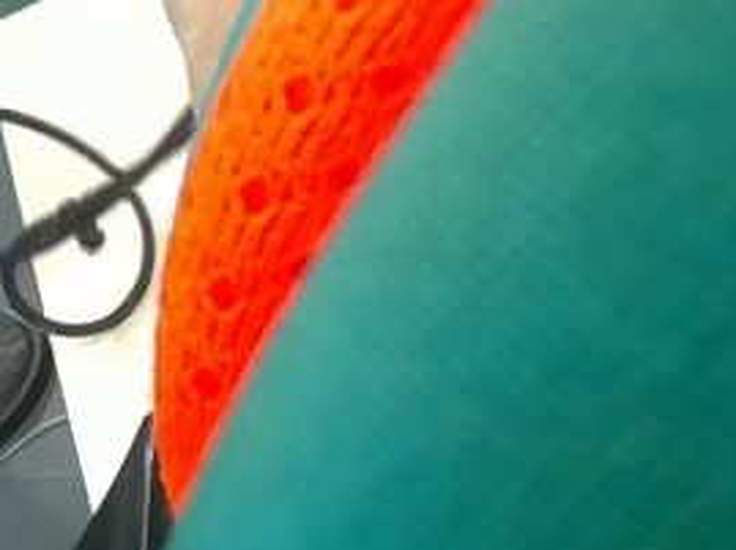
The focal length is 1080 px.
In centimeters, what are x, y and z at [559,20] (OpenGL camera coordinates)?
(0.8, 1.1, -5.1)

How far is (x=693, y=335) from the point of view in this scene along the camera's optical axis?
0.05m

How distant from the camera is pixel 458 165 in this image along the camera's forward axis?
0.05m

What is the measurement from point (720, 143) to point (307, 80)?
22 mm

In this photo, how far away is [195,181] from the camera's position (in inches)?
2.51

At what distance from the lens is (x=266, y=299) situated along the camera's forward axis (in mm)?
63

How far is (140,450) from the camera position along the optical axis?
0.249 feet

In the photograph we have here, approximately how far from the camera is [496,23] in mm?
53

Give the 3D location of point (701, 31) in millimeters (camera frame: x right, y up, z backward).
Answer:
(14, 10, -50)

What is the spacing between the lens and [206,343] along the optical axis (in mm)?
64

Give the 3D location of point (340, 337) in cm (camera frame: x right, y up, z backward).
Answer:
(-0.1, -0.3, -5.3)

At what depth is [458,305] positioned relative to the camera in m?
0.05

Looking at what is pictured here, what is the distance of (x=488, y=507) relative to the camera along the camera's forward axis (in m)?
0.05

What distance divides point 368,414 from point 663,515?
0.046 ft
